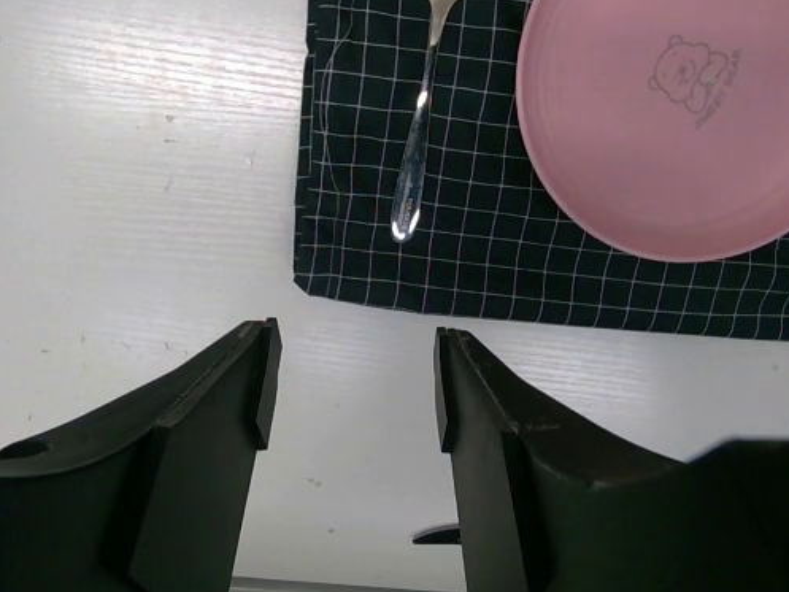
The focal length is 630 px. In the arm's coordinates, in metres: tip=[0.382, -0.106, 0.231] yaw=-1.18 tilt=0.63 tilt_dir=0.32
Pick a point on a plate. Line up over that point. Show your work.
Plate: pixel (700, 88)
Where the gripper would land: (352, 206)
Gap right in the picture ≈ 0.192 m
Gap up in the picture ≈ 0.066 m
Picture right, in the arm's axes = (cos(yaw), sin(yaw)) = (cos(-1.18), sin(-1.18)) = (0.381, -0.925)
Picture up, in the arm's axes = (-sin(yaw), cos(yaw)) = (0.925, 0.381)
Move = gap right · picture right + gap up · picture up = 0.192 · (0.381, -0.925) + 0.066 · (0.925, 0.381) = (0.134, -0.152) m
Target = tip + move = (0.382, -0.106) + (0.134, -0.152) = (0.516, -0.258) m
Length of the move = √(0.134² + (-0.152)²) = 0.203 m
Lined up to begin with (within 0.02 m)? 0.203 ≥ 0.02, so no
